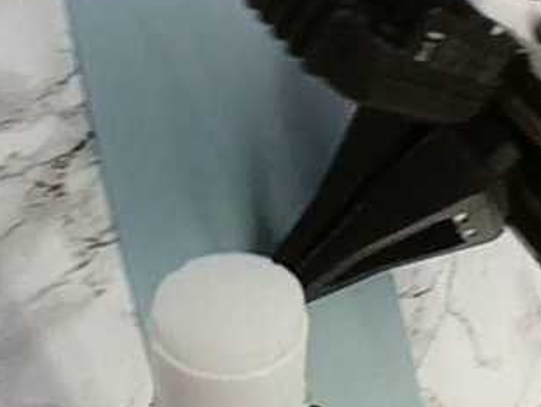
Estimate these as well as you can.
<question>Which lies at a shorter distance from the camera: the surface at (184, 95) or the surface at (259, 315)?</question>
<answer>surface at (259, 315)</answer>
<question>How far off is the surface at (49, 383) from whoever took this picture (meters)? Digits only.</question>
<answer>0.155</answer>
<question>Estimate the distance from the camera to the surface at (412, 103). In meters, please. Digits only.</question>
<answer>0.105</answer>
